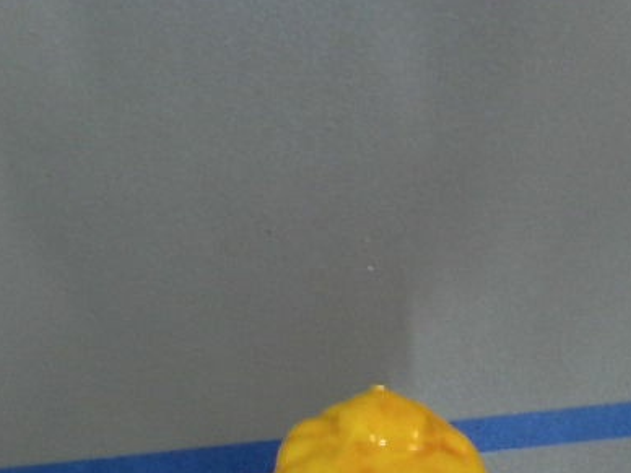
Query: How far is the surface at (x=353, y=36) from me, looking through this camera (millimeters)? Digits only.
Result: 217
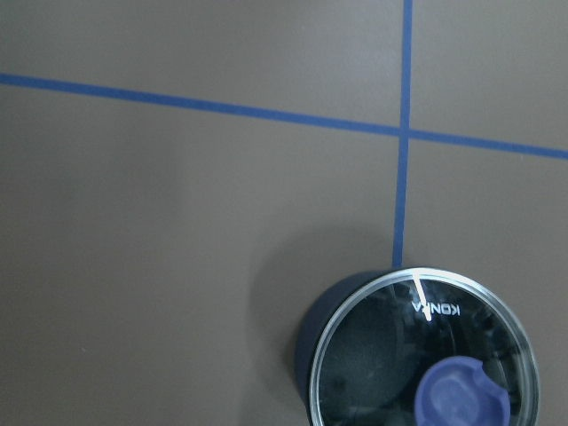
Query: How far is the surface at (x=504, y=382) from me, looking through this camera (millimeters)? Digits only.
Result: 332
